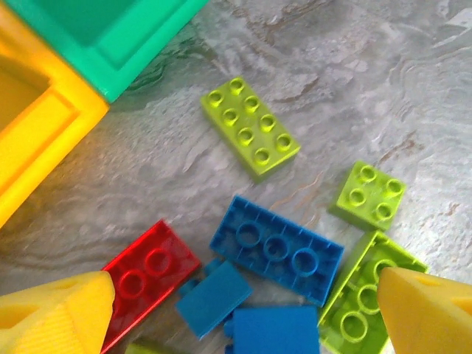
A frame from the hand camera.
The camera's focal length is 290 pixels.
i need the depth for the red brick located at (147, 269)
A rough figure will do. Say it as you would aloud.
fifteen centimetres

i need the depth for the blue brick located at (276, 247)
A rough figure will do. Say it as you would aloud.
sixteen centimetres

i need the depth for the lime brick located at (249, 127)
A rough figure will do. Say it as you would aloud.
eighteen centimetres

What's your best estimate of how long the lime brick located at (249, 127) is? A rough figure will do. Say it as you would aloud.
six centimetres

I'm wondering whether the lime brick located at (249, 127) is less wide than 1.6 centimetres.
no

